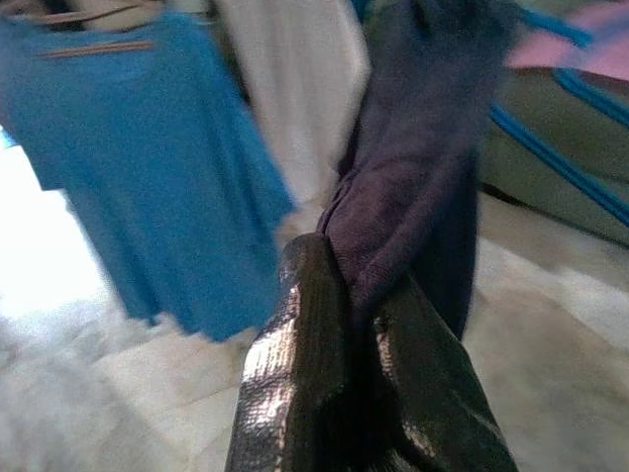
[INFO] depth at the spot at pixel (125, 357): 0.970 metres.
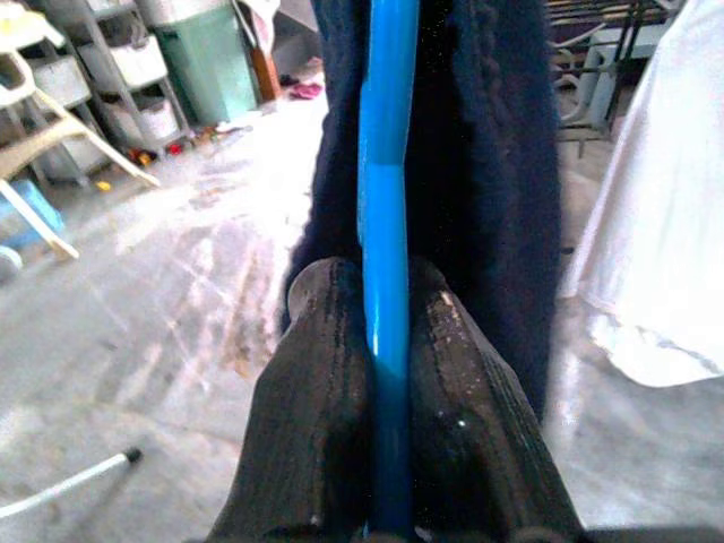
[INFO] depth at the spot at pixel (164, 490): 0.871 metres.
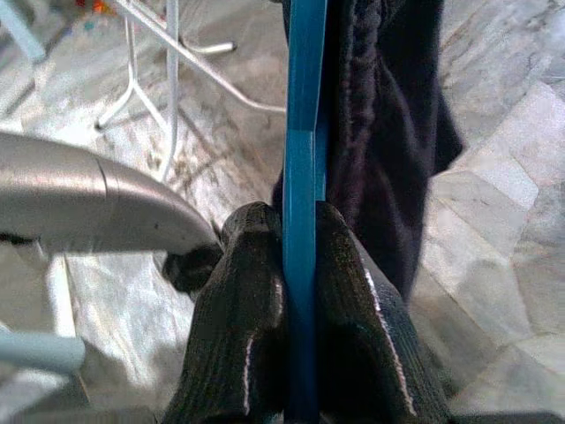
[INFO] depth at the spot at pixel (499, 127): 0.938 metres.
